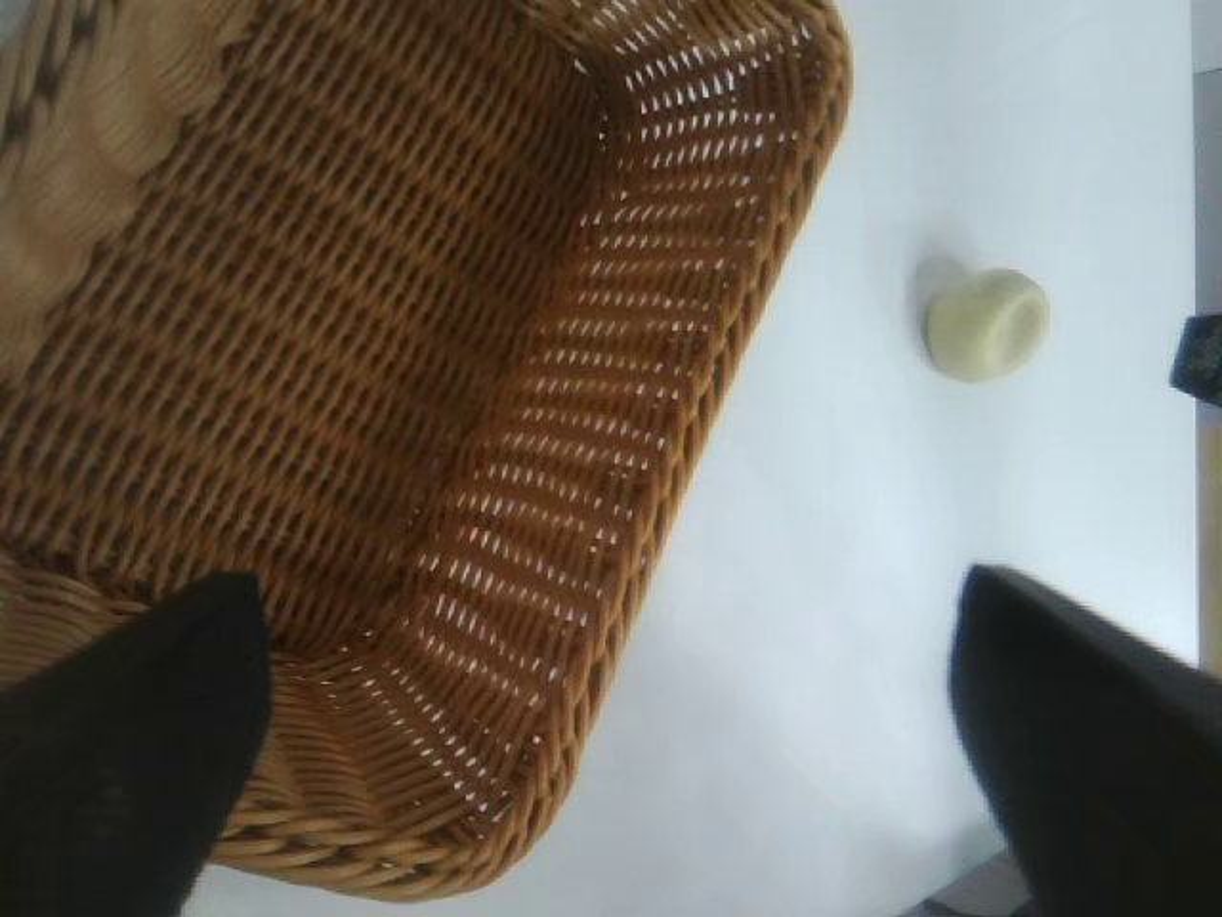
Between the basket and the pastry, the one more in the foreground is the basket.
Side to side, the width of the pastry is about 59 mm.
